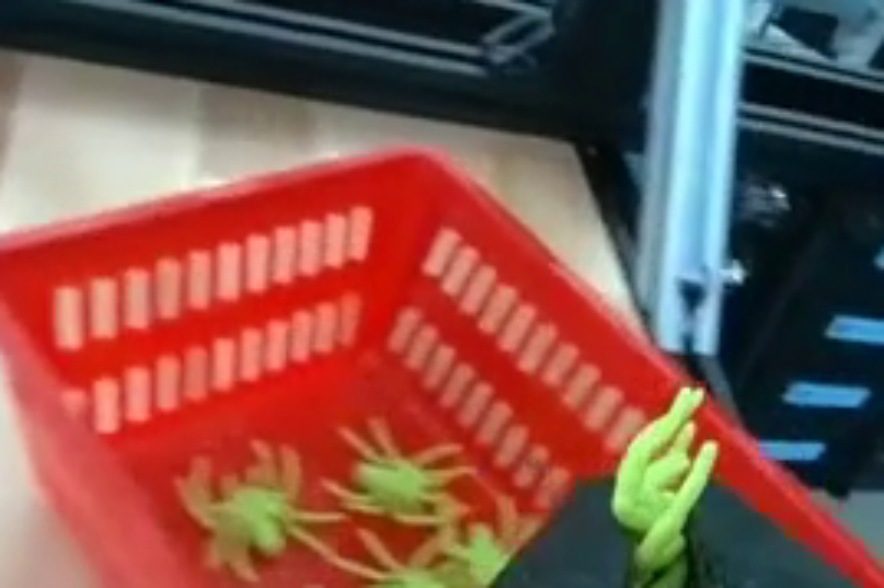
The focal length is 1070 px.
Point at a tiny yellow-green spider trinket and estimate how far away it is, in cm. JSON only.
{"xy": [254, 517], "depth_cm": 22.6}
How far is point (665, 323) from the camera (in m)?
0.327
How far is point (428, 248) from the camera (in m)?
0.258
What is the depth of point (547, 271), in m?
0.239
